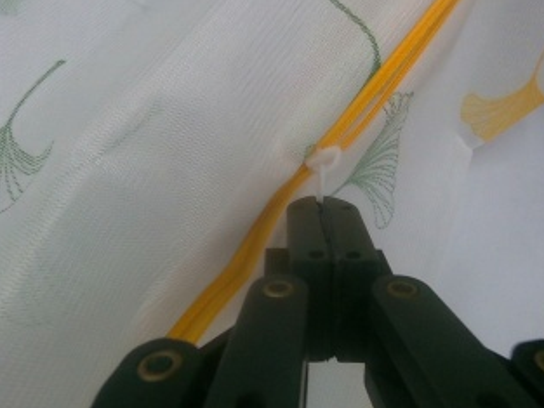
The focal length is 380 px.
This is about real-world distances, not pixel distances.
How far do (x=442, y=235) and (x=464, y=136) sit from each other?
54mm

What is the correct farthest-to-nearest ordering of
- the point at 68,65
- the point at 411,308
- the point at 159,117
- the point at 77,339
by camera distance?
the point at 68,65
the point at 159,117
the point at 77,339
the point at 411,308

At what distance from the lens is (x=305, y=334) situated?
0.203 ft

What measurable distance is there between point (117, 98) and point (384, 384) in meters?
0.119

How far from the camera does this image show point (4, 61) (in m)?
0.129

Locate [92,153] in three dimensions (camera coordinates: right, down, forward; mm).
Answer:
(-48, -14, 103)

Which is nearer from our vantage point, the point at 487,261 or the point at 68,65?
the point at 68,65

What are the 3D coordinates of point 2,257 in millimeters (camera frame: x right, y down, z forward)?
(-78, 16, 111)

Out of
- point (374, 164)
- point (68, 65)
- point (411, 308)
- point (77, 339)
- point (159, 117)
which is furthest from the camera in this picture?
point (374, 164)

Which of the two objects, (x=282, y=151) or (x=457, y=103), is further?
(x=457, y=103)

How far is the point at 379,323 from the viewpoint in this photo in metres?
0.067

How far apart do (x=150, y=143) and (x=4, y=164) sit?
4.8cm

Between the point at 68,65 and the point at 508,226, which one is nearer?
the point at 68,65

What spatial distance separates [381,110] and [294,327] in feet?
0.416

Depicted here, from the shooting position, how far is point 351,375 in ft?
0.448

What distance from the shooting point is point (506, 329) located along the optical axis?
0.552ft

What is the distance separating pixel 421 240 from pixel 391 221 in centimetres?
1.8

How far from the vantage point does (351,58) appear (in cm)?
15.5

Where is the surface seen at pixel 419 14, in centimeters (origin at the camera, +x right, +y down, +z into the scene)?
(6.5, -8.3, 16.2)

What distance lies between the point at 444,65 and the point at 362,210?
85 mm

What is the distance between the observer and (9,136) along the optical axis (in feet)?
0.401

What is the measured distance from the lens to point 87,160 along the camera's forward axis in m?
0.104

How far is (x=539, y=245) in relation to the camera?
192 mm
